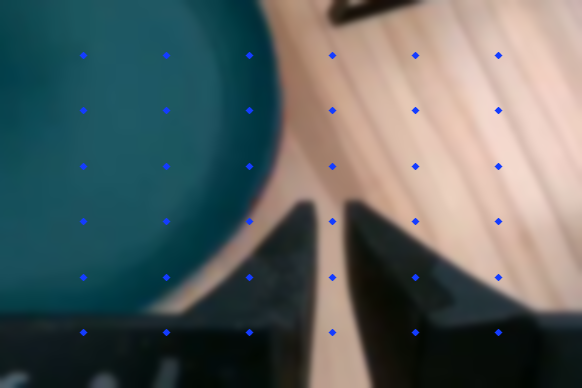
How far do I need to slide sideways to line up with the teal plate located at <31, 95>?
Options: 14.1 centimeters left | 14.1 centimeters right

14.1 centimeters left

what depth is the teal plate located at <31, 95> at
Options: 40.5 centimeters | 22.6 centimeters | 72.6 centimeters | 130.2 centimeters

22.6 centimeters

